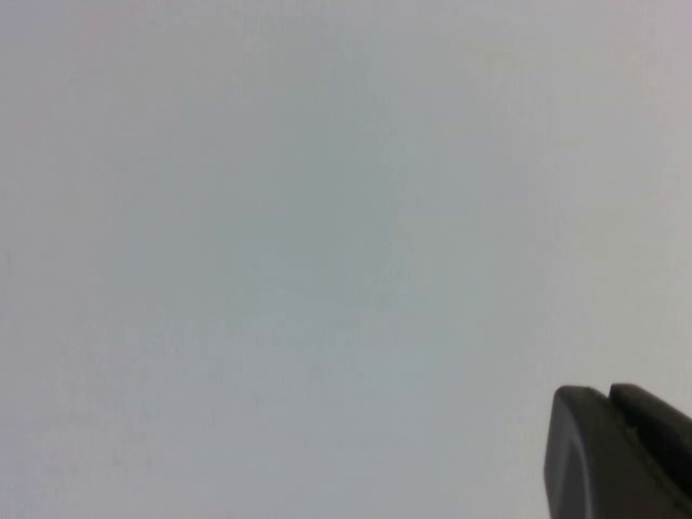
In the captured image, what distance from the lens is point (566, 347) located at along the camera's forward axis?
58.3 centimetres

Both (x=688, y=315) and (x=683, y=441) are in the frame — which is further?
(x=688, y=315)

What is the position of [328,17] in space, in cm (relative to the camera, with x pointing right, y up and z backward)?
(-1.2, 21.1, -55.2)

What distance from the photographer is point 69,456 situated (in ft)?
2.001

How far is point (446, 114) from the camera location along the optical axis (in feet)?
1.842

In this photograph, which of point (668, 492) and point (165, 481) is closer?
point (668, 492)

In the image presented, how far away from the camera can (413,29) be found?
552mm

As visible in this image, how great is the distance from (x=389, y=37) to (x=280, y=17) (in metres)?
0.093

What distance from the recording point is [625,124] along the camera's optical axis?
557 mm

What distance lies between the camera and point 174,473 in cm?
60.8

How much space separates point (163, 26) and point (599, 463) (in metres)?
0.558

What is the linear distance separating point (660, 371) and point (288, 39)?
434 mm

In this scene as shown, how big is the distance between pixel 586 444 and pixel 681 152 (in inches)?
21.55

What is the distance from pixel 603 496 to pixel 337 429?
0.538 m

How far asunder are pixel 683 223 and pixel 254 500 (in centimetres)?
45.4

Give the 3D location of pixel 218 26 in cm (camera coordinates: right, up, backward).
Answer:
(-10.4, 20.5, -55.7)

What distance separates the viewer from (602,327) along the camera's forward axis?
1.901 feet

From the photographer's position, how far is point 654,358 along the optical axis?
1.905 feet

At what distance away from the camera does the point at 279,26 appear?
55.5 cm

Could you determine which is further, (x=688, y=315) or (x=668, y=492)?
(x=688, y=315)

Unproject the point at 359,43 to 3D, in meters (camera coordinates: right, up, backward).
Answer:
(0.015, 0.190, -0.555)
